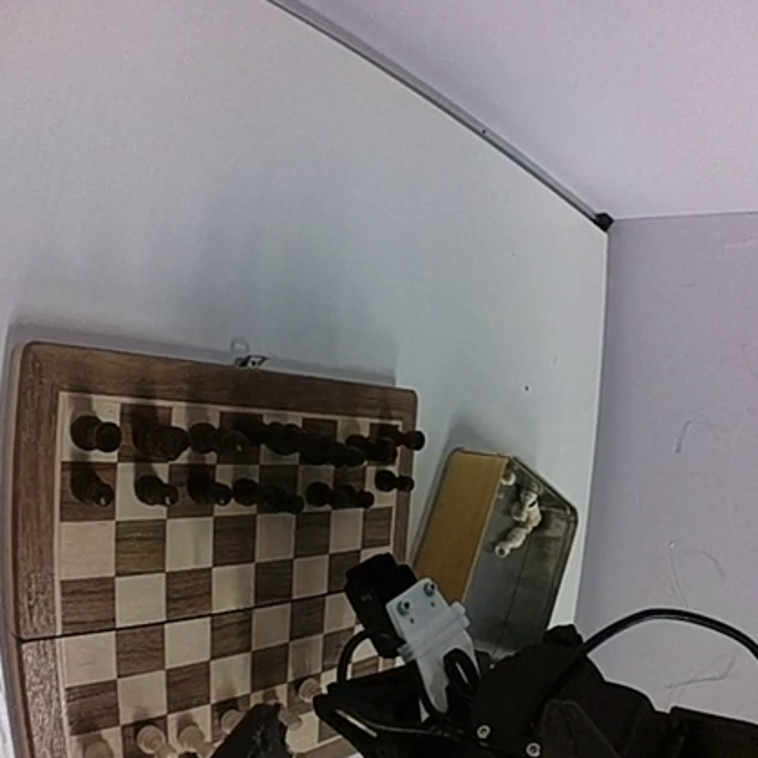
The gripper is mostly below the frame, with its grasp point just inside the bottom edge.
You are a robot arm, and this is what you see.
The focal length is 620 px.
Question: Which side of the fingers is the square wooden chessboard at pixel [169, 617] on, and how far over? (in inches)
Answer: 5.5 in left

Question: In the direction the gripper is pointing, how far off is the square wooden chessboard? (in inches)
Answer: around 6.7 in

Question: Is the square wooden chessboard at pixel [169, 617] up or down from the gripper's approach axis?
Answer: down

